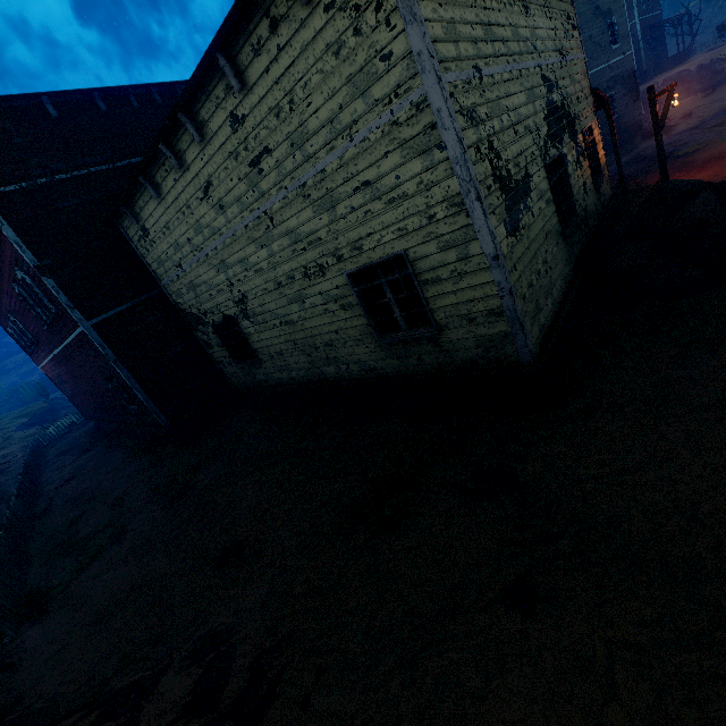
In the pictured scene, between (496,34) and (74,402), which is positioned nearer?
(496,34)

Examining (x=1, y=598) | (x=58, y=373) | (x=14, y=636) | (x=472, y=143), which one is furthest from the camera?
(x=58, y=373)

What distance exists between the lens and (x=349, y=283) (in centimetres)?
673

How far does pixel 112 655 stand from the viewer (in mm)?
5910

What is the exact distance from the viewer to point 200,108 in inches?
253

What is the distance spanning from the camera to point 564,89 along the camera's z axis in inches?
335

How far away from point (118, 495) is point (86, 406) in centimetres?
1133

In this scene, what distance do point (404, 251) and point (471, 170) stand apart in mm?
1491

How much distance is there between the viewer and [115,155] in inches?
470

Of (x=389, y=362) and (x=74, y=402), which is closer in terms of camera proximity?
(x=389, y=362)

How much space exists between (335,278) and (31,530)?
582 inches

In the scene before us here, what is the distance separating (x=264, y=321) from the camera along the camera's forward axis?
30.0 ft

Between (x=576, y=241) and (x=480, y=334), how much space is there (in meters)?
4.29

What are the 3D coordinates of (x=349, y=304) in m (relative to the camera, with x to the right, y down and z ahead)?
(-0.26, -1.14, 7.10)

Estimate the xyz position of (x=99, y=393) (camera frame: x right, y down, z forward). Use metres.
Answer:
(-11.47, 1.31, 15.79)

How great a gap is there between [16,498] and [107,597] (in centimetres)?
1080

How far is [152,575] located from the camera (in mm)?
7242

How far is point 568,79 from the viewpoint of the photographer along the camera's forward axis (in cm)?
889

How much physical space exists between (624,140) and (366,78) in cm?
2978

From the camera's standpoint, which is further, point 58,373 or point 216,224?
point 58,373

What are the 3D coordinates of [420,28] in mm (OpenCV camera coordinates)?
(637, -3714, 4035)

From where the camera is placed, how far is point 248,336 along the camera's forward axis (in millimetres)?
10031

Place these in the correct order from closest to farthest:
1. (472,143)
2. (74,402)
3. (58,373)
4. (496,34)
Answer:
(472,143) → (496,34) → (58,373) → (74,402)
